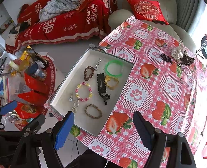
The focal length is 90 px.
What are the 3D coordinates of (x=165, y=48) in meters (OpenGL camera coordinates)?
(0.348, 0.208, -0.389)

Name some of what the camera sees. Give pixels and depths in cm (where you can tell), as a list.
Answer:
- strawberry tablecloth (156, 91): 30.4 cm
- yellow tie (112, 82)

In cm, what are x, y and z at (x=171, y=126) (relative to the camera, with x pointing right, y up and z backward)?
(26.7, -16.0, -24.2)

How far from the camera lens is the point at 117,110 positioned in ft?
0.97

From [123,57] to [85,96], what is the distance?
0.768 feet

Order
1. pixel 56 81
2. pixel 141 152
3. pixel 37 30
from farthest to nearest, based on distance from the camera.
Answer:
pixel 37 30 > pixel 56 81 > pixel 141 152

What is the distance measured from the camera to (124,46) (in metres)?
0.41

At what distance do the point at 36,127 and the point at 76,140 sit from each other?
829 mm

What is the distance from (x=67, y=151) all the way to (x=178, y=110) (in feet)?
3.31

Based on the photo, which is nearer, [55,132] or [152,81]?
[55,132]

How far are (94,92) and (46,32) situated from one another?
1331 millimetres

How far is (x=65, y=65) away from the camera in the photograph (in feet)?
3.52

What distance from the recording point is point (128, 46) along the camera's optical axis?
40.1 centimetres

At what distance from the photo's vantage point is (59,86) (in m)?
0.32

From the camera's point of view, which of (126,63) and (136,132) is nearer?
(136,132)

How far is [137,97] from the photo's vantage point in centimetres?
30.3

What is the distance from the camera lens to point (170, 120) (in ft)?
0.83

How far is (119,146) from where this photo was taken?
244 mm
